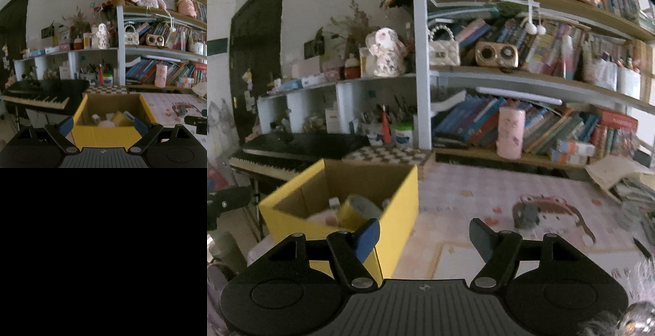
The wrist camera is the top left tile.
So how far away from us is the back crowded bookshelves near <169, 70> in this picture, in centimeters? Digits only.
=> 69.9
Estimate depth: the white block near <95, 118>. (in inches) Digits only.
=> 16.3
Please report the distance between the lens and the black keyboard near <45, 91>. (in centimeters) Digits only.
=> 69.3
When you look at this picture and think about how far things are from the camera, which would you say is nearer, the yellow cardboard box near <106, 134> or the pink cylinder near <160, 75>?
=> yellow cardboard box
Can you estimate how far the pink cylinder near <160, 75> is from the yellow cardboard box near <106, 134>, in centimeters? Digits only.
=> 59.2
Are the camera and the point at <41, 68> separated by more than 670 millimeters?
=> Yes
